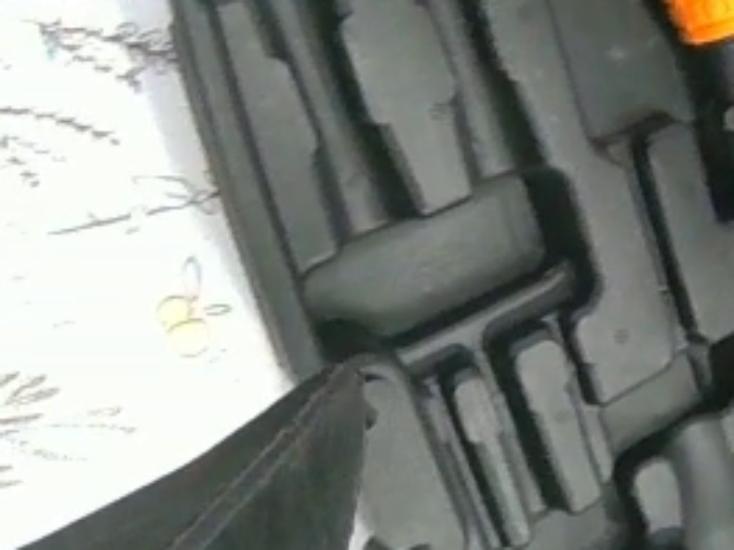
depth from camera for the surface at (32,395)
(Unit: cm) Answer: around 22.1 cm
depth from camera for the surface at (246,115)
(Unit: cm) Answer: around 20.0 cm
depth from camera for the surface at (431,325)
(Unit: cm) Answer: around 22.8 cm
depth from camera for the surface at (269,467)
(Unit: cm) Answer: around 10.8 cm
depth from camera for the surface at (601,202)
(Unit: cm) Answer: around 22.8 cm
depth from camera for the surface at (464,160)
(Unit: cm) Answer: around 21.7 cm
